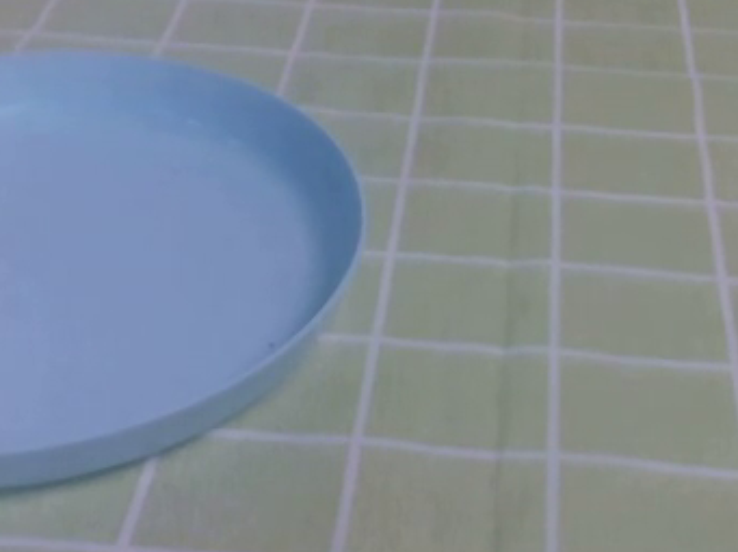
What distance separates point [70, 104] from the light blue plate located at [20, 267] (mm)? Approx. 84 millimetres
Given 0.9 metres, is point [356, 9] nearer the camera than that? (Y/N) Y
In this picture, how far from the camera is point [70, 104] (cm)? Approx. 44.5 centimetres
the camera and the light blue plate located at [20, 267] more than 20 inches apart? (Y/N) N
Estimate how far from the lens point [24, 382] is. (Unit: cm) Approx. 34.1 centimetres
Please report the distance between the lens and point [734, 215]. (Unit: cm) Approx. 41.0 centimetres
